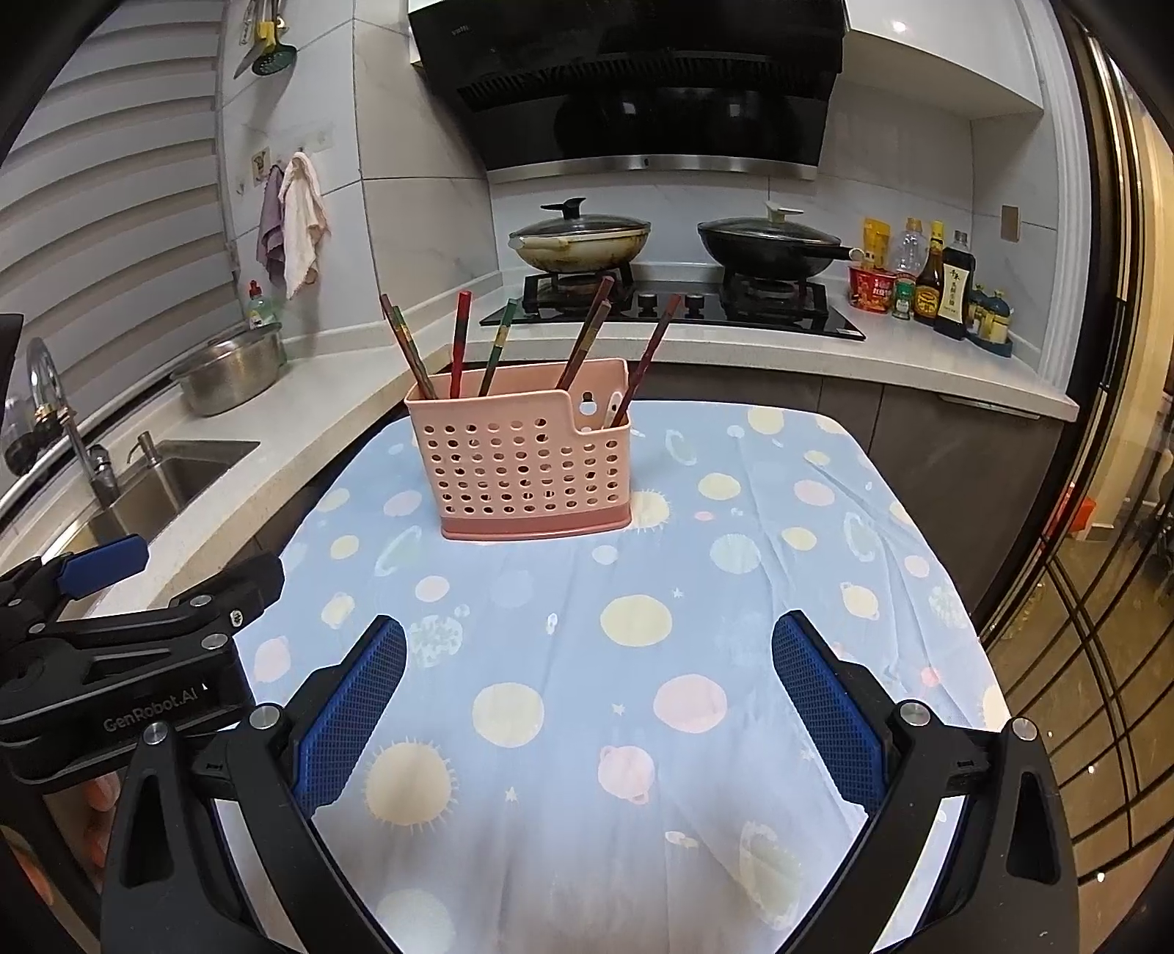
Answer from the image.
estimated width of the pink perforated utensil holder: 7.0 inches
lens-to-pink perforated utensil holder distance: 14.7 inches
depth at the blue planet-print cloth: 9.6 inches
